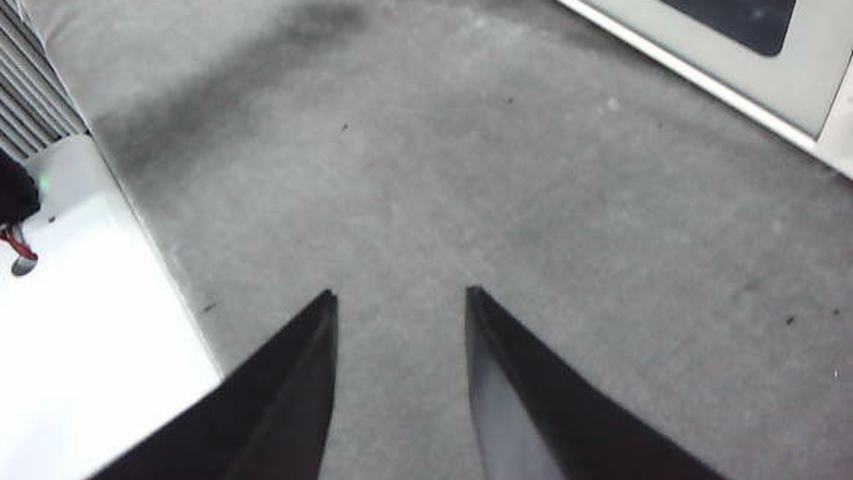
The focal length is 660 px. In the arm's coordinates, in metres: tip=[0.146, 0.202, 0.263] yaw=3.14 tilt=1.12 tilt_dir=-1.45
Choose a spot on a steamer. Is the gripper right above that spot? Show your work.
Steamer: pixel (796, 82)
Spot straight below the gripper: below the image
Offset right in the image ≈ 0.172 m
Offset up in the image ≈ 0.198 m
Image right, in the arm's axes = (cos(yaw), sin(yaw)) = (cos(3.14), sin(3.14)) = (-1.000, 0.002)
Image up, in the arm's axes = (-sin(yaw), cos(yaw)) = (-0.002, -1.000)
Move = offset right × image right + offset up × image up = 0.172 × (-1.000, 0.002) + 0.198 × (-0.002, -1.000) = (-0.172, -0.198) m
New position = tip + move = (0.146, 0.202) + (-0.172, -0.198) = (-0.026, 0.004) m
Distance to move = √((-0.172)² + (-0.198)²) = 0.262 m
Lined up (within 0.02 m)? 0.262 ≥ 0.02, so no
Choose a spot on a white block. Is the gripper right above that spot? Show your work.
White block: pixel (38, 359)
Spot straight below the gripper: below the image
Offset right in the image ≈ -0.291 m
Offset up in the image ≈ 0.121 m
Image right, in the arm's axes = (cos(yaw), sin(yaw)) = (cos(3.14), sin(3.14)) = (-1.000, 0.002)
Image up, in the arm's axes = (-sin(yaw), cos(yaw)) = (-0.002, -1.000)
Move = offset right × image right + offset up × image up = -0.291 × (-1.000, 0.002) + 0.121 × (-0.002, -1.000) = (0.291, -0.122) m
New position = tip + move = (0.146, 0.202) + (0.291, -0.122) = (0.437, 0.080) m
Distance to move = √(0.291² + (-0.122)²) = 0.316 m
Lined up (within 0.02 m)? 0.316 ≥ 0.02, so no
